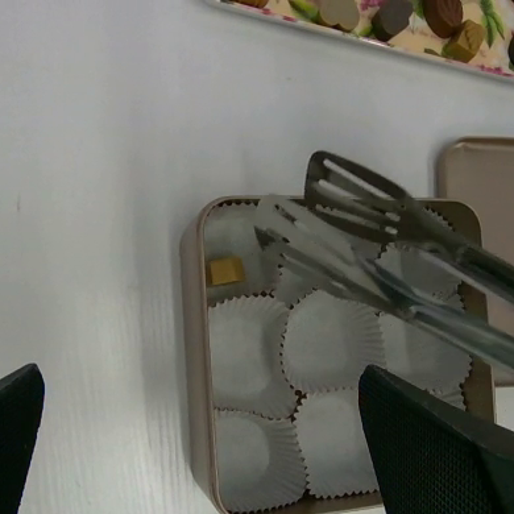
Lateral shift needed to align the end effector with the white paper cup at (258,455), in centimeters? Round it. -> Looks like 3 centimeters to the right.
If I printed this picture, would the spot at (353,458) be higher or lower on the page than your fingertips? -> The spot at (353,458) is lower in the picture.
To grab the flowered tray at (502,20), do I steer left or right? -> Right, no doubt.
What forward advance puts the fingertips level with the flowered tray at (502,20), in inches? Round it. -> 14 inches.
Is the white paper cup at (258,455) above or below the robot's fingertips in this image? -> The white paper cup at (258,455) appears below the robot's fingertips in the image.
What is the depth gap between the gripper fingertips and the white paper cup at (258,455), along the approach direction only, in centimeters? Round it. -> Estimated 6 centimeters.
